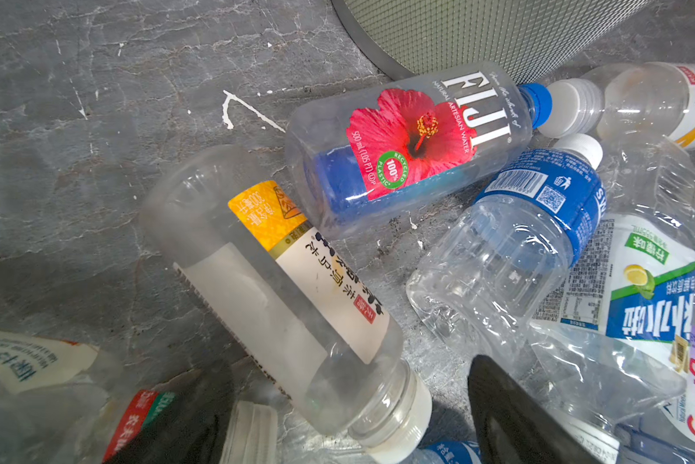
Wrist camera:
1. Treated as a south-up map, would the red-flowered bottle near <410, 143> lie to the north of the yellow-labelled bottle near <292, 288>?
No.
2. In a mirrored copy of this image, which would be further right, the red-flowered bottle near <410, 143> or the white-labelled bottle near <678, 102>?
The red-flowered bottle.
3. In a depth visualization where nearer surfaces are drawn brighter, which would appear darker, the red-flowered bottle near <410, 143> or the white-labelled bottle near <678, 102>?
The white-labelled bottle.
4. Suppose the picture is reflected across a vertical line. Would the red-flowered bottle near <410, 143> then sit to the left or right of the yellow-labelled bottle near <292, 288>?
Left.
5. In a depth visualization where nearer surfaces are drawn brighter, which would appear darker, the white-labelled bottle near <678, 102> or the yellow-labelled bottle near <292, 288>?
The white-labelled bottle.
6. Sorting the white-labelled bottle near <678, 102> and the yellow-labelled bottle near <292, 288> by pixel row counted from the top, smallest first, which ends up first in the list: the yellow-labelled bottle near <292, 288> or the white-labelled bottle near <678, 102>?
The white-labelled bottle.
